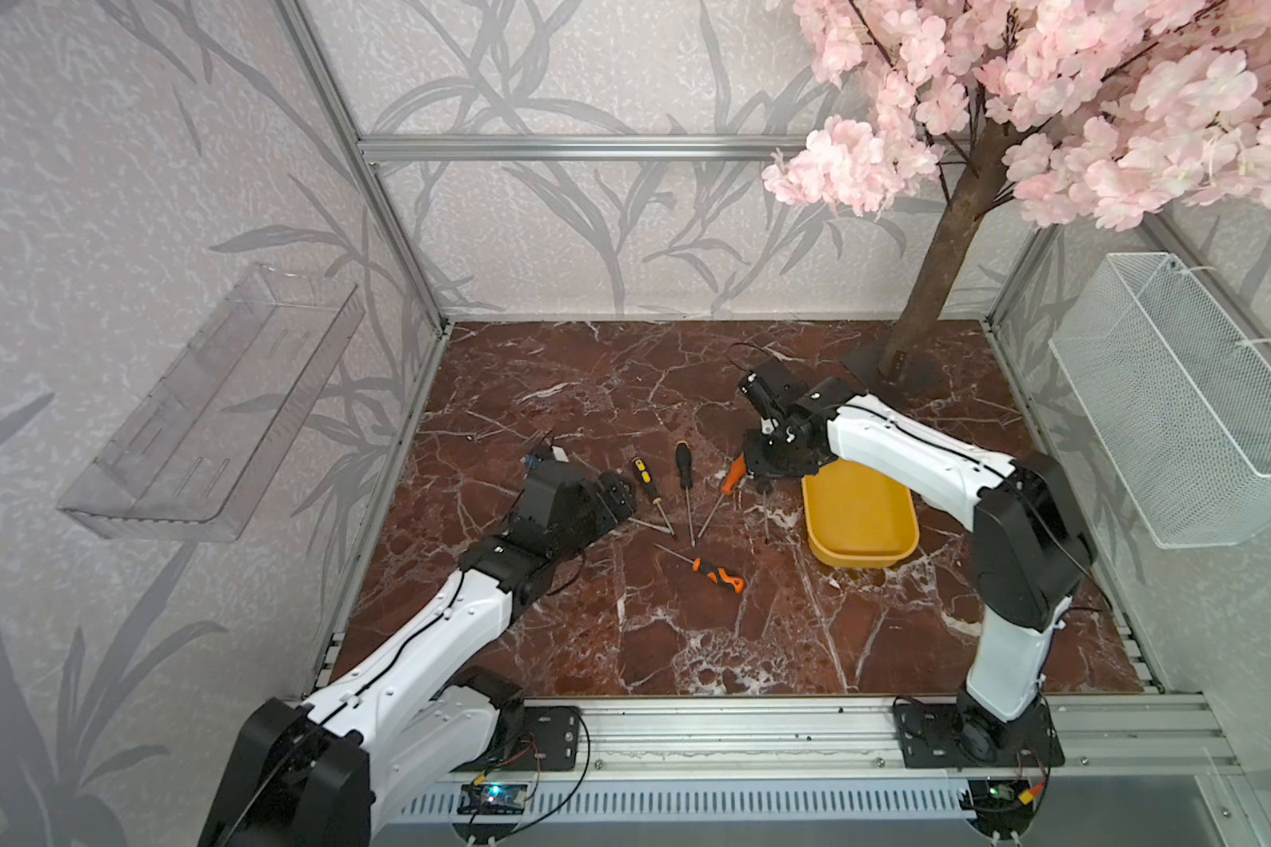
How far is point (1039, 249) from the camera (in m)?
1.097
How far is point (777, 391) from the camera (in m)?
0.718
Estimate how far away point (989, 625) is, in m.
0.577
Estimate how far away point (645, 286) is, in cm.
121.8
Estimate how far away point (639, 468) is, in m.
0.980
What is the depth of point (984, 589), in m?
0.522
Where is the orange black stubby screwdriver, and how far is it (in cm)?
(736, 585), 85.8 cm
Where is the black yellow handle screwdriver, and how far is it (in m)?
(641, 465), 0.984 m
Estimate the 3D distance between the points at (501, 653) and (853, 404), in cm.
59.9
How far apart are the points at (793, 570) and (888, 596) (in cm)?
14.1
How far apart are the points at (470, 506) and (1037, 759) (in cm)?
86.1
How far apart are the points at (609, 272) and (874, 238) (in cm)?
52.3
